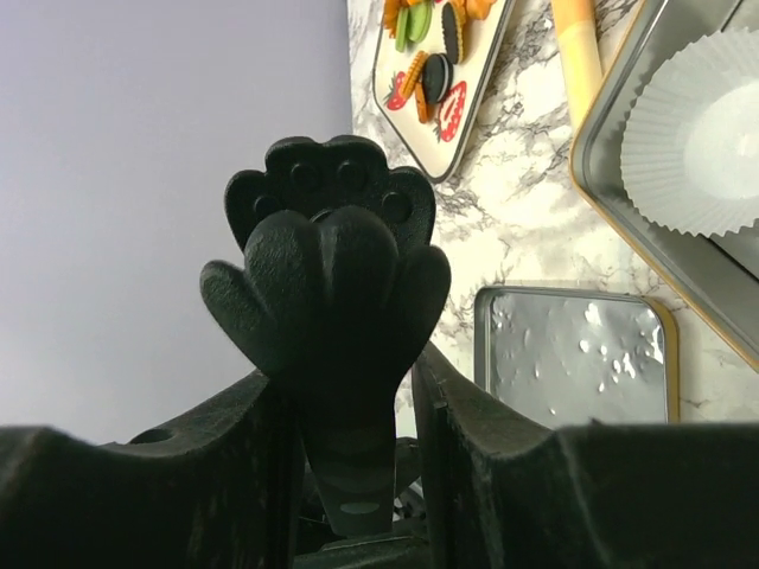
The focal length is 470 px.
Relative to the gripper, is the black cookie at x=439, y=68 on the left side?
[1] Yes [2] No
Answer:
2
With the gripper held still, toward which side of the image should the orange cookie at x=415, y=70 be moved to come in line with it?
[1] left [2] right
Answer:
1
